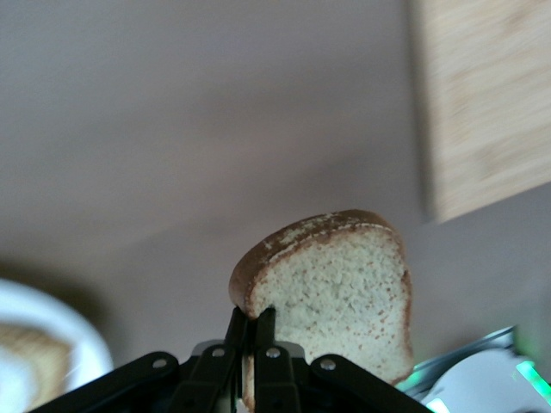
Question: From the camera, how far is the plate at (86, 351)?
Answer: 12.1 in

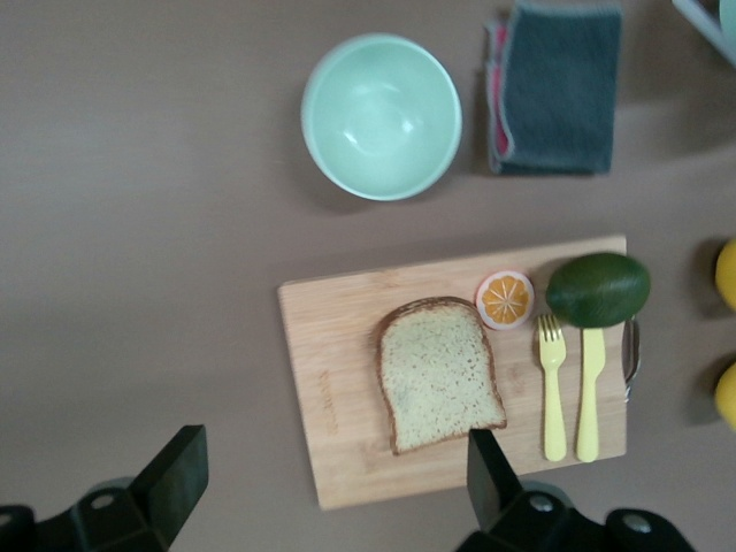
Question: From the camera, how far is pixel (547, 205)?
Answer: 16.5 in

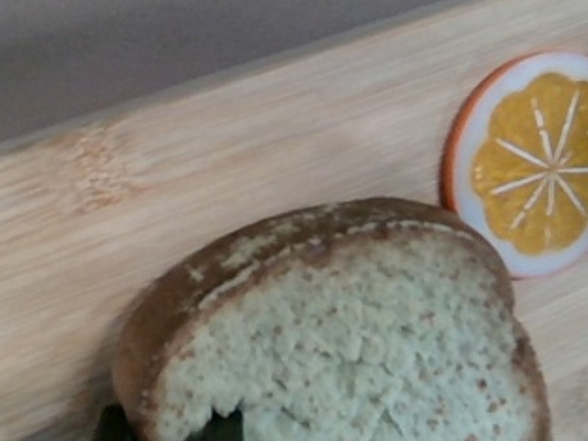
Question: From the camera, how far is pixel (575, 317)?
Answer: 8.4 in

